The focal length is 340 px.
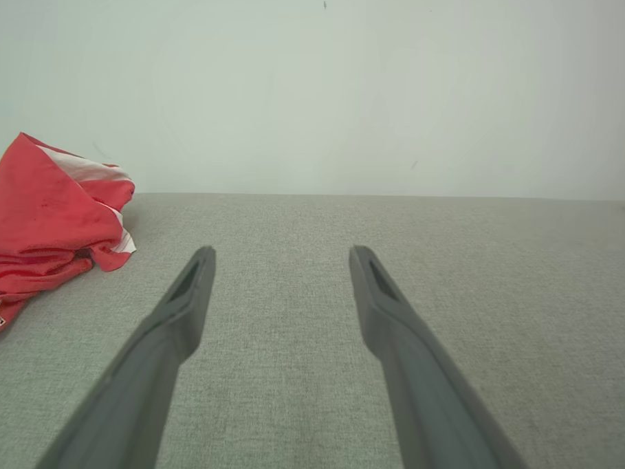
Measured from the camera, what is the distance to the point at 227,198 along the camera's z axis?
44.5cm

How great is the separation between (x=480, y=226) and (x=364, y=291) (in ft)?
1.136

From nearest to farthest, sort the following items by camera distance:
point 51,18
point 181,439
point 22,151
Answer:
point 181,439, point 22,151, point 51,18

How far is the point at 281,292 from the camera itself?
0.266 m

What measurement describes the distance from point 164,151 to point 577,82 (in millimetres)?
723

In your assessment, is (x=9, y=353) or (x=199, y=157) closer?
(x=9, y=353)

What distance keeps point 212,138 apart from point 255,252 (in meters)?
0.349

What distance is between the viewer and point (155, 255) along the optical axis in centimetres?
30.2

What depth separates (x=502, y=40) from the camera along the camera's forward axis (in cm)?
55.4

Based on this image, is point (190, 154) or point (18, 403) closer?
point (18, 403)

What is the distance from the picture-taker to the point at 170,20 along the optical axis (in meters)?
0.498

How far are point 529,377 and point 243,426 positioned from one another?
0.184 meters

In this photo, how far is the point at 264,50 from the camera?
52.9 cm

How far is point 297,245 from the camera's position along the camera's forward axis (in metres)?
0.329

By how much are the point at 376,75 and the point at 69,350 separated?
1.841 ft

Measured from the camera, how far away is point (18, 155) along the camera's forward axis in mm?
252

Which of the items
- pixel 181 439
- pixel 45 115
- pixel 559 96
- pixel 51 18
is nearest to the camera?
pixel 181 439

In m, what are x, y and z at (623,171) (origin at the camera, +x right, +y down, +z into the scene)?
(0.594, -0.120, 0.670)

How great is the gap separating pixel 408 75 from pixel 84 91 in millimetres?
543

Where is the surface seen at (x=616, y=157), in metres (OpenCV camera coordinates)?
(0.566, -0.144, 0.655)

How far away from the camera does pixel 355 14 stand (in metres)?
0.520

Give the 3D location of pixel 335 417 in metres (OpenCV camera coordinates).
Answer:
(0.013, 0.105, 0.187)

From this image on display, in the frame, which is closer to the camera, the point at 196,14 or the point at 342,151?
the point at 196,14
